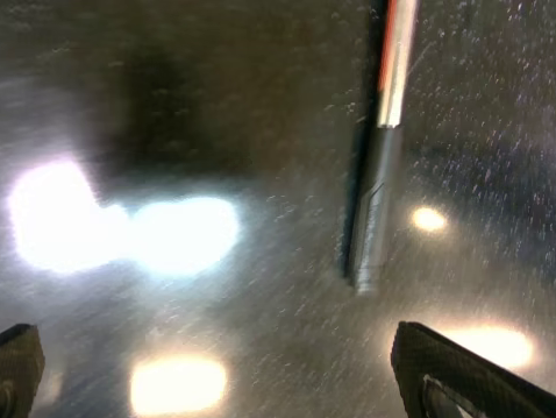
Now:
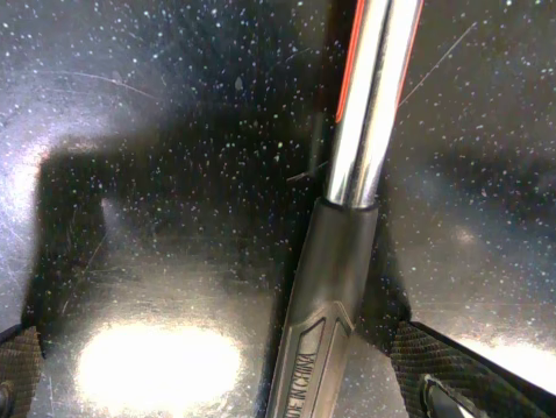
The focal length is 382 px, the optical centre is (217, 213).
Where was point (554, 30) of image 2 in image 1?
[467, 48]
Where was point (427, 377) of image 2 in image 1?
on the gripper
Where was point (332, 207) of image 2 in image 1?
[383, 134]
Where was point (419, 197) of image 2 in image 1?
[420, 128]
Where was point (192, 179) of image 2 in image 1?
[316, 128]
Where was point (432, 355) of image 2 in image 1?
on the gripper
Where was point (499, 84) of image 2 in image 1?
[449, 72]
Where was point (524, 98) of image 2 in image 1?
[460, 78]
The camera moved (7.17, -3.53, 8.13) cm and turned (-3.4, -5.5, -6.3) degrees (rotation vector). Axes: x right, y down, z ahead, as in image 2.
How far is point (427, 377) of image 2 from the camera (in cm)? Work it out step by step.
In image 1: it moves with the camera, so can't triangulate
Depth ≈ 8.2 cm
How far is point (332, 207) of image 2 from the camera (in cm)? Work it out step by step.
In image 1: (383, 134)
Lens distortion: small
Corrected for the turn = (383, 134) rotated by (3.4, 5.5, 6.3) degrees = (441, 128)
Parallax in x = 441 − 332 = 109 px
Pixels from centre = 441 − 217 = 224 px
Depth = (focal length × move right − pixels from centre × move ahead) / parallax = (382 × 7.17 − 224 × 8.13) / 109 = (2738.94 − 1821.12) / 109 = 917.82 / 109 = 8.4 cm
